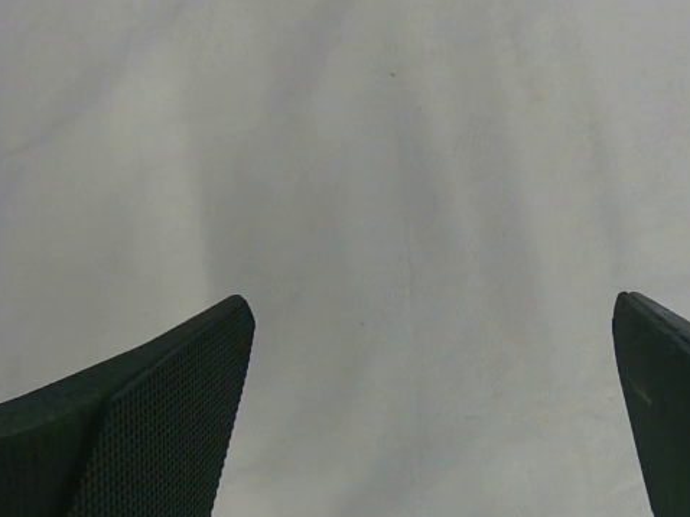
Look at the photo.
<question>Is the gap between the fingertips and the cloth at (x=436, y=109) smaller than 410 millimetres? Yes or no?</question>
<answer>Yes.</answer>
